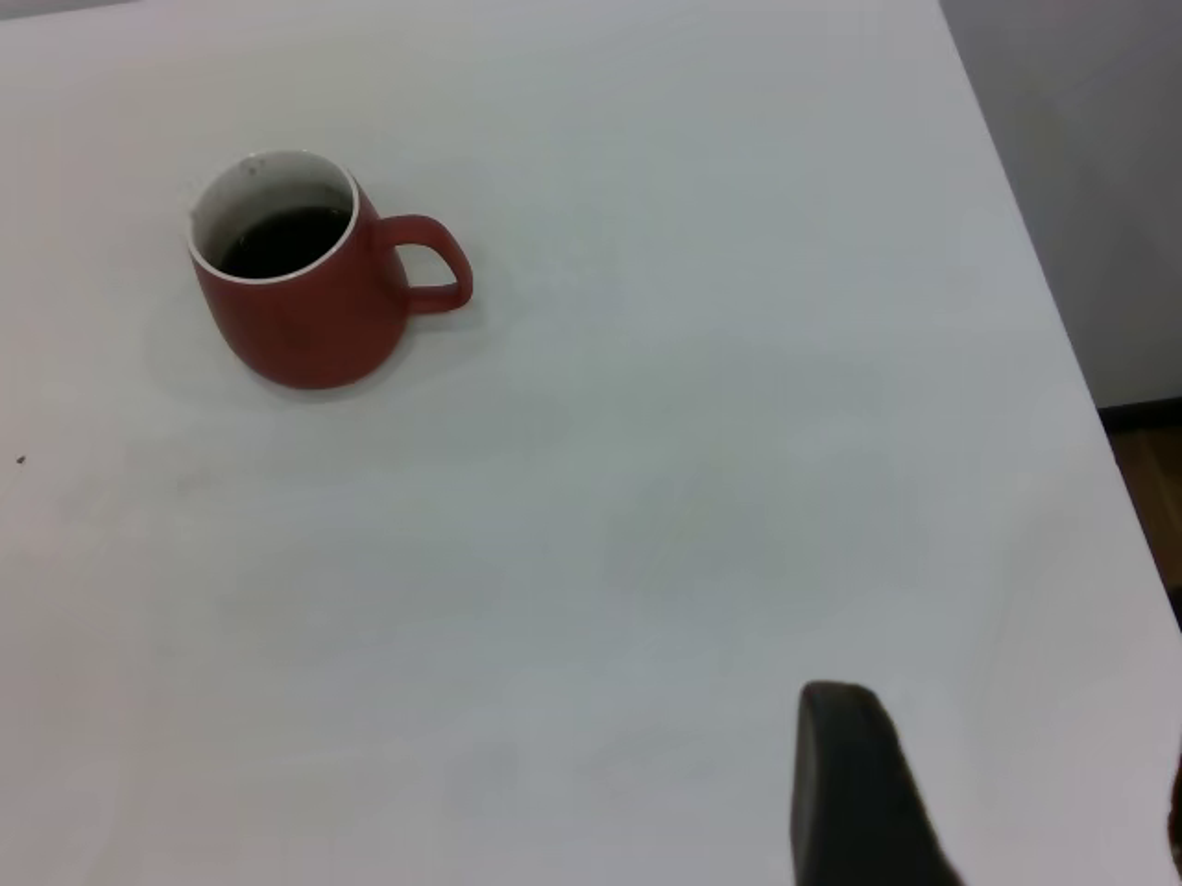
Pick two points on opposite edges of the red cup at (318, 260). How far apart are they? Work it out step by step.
Physical size ≈ 11.2 cm
Opposite edges: (245, 159), (387, 355)
Apparent size = √((387 - 245)² + (355 - 159)²) = 242 px
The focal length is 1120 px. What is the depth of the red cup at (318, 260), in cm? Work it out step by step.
Distance = focal length × physical size / apparent size = 1120 × 11.2 / 242 = 51.8 cm
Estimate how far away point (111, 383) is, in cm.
56.2
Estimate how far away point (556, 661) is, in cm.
48.5
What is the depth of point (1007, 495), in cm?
51.6
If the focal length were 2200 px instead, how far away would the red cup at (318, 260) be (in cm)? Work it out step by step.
Distance = focal length × physical size / apparent size = 2200 × 11.2 / 242 = 101.8 cm
